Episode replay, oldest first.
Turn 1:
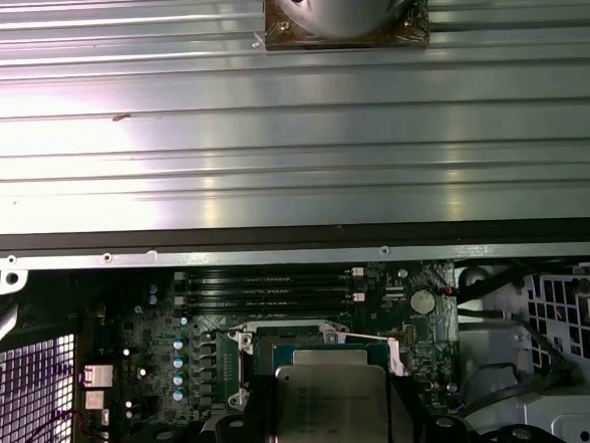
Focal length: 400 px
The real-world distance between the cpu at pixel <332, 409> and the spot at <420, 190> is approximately 27 cm.
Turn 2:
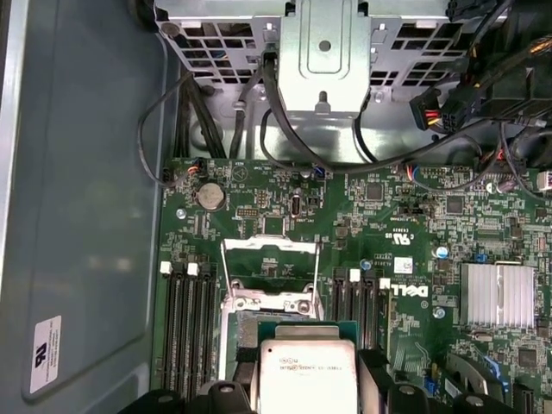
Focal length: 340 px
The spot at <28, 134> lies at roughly 13 cm from the camera.
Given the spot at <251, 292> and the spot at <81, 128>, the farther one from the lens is the spot at <251, 292>.
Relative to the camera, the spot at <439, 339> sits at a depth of 24 cm.
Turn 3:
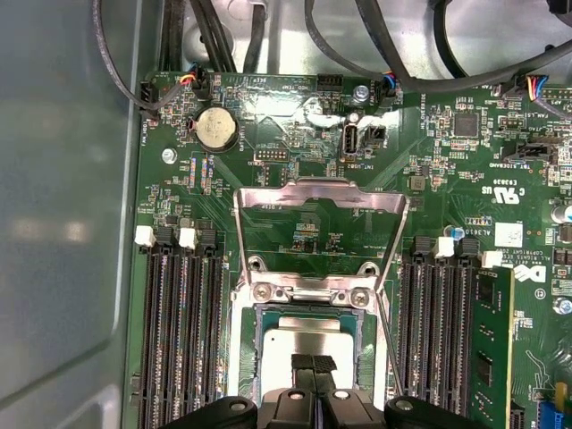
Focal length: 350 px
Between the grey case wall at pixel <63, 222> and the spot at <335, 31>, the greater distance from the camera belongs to the spot at <335, 31>.
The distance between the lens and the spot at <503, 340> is 14 cm.
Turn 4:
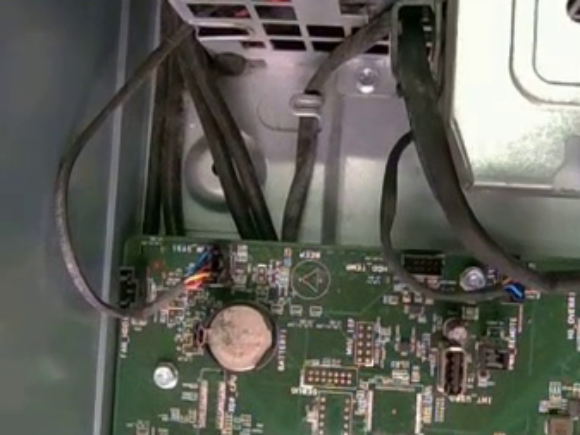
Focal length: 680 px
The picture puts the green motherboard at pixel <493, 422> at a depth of 20 cm.
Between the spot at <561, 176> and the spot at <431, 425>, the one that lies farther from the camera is the spot at <431, 425>.
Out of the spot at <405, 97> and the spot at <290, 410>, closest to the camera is the spot at <405, 97>.
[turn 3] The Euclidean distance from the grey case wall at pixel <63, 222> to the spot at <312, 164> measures 11 cm.
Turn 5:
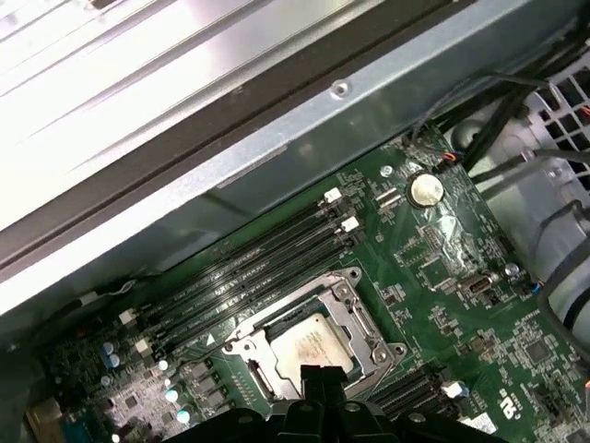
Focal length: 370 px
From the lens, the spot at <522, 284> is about 22 cm away.
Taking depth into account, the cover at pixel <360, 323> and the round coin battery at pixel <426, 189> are 9 cm apart.
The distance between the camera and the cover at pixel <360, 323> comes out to 23 cm.
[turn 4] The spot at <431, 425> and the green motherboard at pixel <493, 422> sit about 2 cm from each other.
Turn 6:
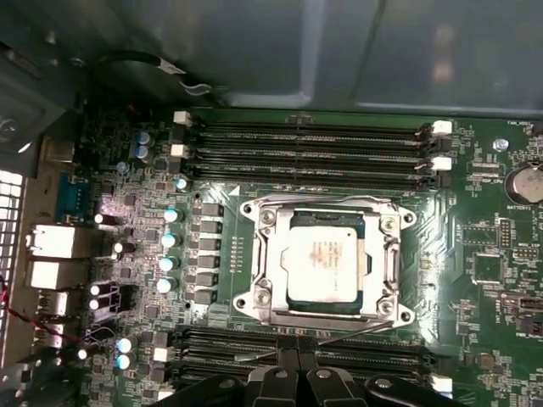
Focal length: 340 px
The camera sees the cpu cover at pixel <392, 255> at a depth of 19 cm.
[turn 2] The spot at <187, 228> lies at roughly 26 cm from the camera.
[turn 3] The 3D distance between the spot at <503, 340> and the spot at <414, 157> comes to 9 cm.
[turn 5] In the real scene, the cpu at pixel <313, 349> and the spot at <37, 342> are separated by 16 cm, point to point.
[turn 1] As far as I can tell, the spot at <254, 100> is 39 cm from the camera.
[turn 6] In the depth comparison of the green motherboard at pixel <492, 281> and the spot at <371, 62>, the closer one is the spot at <371, 62>.
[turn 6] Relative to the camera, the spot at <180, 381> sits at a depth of 19 cm.
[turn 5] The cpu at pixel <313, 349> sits 23 cm from the camera.
